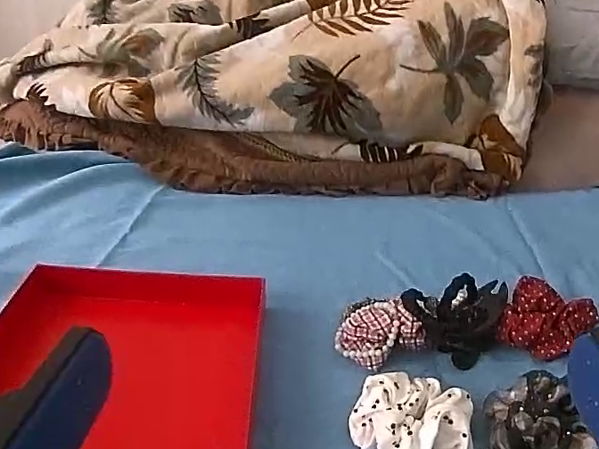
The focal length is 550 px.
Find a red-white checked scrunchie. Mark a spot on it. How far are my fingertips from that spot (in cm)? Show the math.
Where the fingertips would meet: pixel (340, 315), depth: about 13.1 cm
Red-white checked scrunchie: pixel (373, 332), depth: about 43.9 cm
Forward = object depth - fingertip depth = 43.9 - 13.1 = 30.8 cm
Right of the fingertips: about 2.6 cm
Down from the fingertips: about 9.7 cm
Straight-line distance = sqrt(forward^2 + right^2 + down^2) = sqrt(30.8^2 + 2.6^2 + 9.7^2) = 32.4 cm
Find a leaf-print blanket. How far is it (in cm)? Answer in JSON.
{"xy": [311, 49], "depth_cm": 72.3}
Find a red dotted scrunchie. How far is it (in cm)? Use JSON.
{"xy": [545, 321], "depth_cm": 45.3}
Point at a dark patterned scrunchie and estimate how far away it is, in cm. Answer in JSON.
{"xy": [537, 424], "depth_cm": 32.4}
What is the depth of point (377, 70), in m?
0.708
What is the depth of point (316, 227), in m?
0.673
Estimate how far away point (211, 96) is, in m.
0.722
